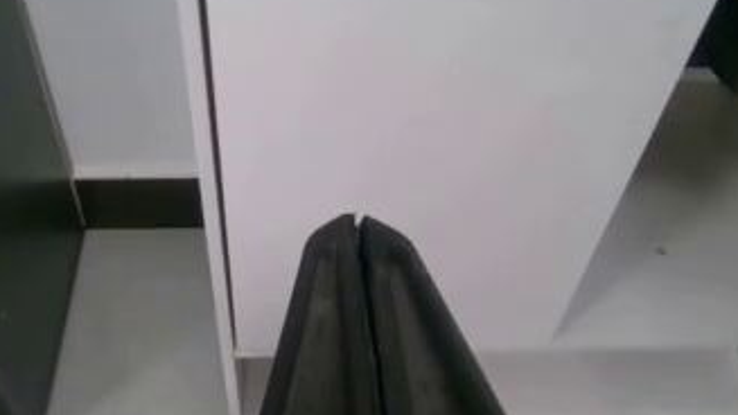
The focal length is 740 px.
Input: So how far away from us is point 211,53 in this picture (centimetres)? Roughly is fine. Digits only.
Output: 41
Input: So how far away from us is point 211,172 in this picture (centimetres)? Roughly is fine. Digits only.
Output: 46
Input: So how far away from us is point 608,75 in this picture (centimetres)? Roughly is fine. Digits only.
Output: 45
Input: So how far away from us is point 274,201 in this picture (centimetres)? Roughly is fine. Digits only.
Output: 49
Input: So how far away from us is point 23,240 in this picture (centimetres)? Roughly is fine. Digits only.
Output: 67
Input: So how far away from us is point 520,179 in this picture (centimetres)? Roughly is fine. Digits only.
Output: 50
